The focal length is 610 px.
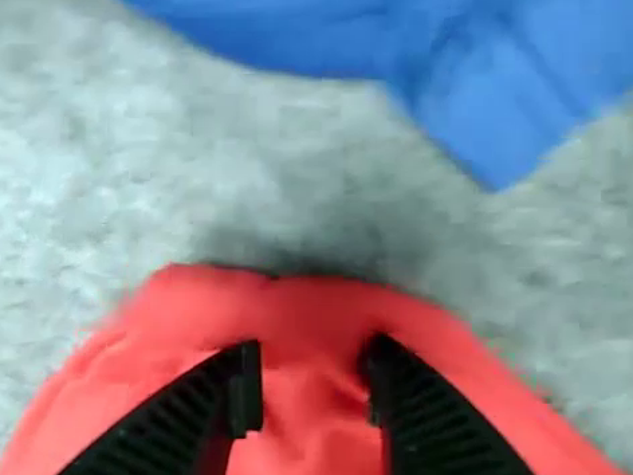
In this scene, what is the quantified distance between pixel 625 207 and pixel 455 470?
0.060 meters

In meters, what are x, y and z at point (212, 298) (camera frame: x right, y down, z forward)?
(-0.021, 0.012, 0.120)

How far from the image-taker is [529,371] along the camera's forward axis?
136 millimetres

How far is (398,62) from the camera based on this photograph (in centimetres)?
9.4

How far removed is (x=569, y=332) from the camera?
5.19 inches

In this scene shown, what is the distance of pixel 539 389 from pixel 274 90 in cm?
8.9

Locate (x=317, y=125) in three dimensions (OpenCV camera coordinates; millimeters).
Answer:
(0, -20, 107)

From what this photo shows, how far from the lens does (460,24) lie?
9.2cm

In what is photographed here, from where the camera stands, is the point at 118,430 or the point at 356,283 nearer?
the point at 118,430

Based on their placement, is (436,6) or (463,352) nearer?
(436,6)

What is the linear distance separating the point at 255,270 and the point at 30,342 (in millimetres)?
51

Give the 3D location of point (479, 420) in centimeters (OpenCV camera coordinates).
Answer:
(2.7, 3.1, 10.4)

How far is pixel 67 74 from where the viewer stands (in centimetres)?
10.0

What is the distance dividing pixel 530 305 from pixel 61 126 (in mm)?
97

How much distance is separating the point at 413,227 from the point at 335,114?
0.089 ft

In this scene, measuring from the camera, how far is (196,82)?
103 millimetres

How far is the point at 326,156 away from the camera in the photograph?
111mm

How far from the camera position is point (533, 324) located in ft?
0.427

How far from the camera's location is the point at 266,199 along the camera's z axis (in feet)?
0.376

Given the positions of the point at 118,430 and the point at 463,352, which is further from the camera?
the point at 463,352
